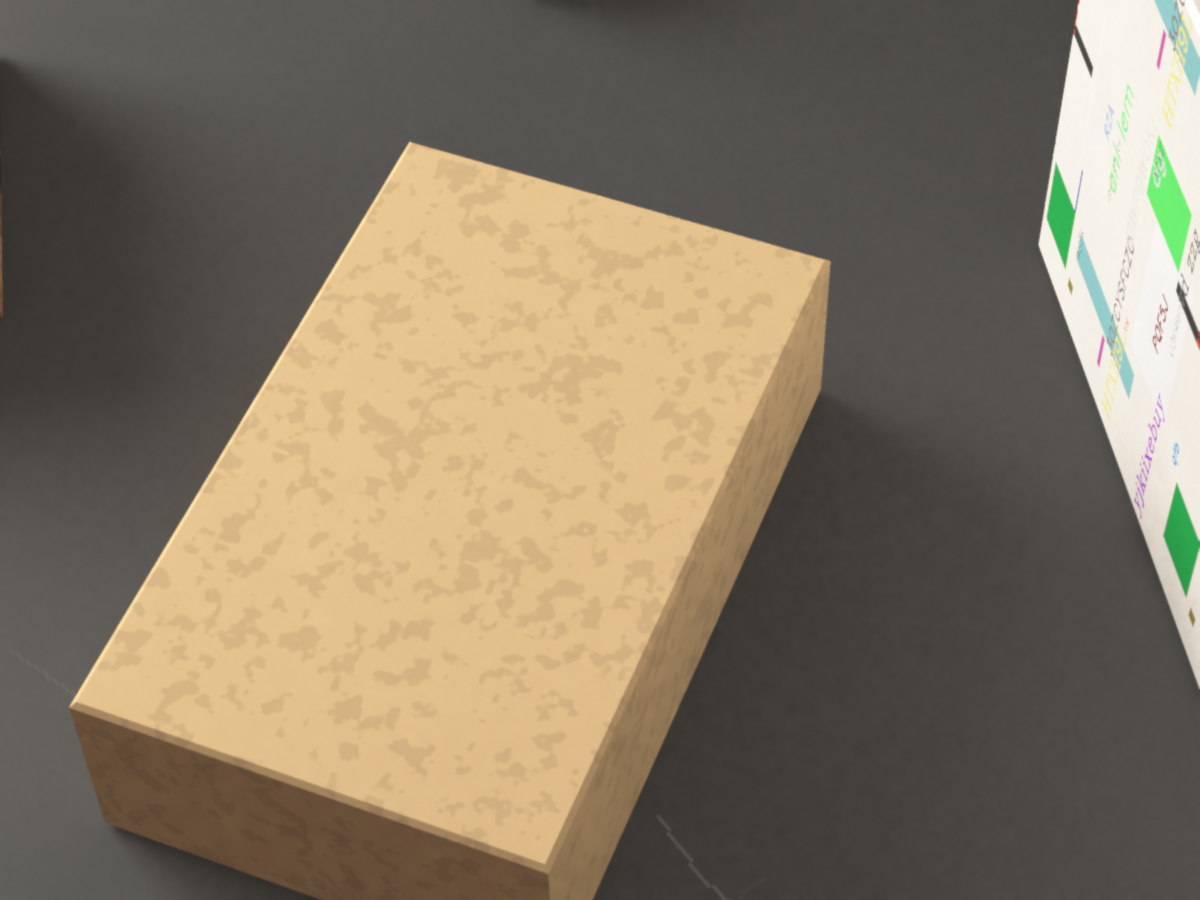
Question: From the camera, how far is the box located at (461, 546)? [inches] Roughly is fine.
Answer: 16 inches

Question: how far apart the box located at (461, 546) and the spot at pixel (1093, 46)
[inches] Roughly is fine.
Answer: 5 inches

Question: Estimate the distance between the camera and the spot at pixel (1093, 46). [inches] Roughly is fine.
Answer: 17 inches

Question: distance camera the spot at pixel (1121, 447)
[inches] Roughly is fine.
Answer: 17 inches

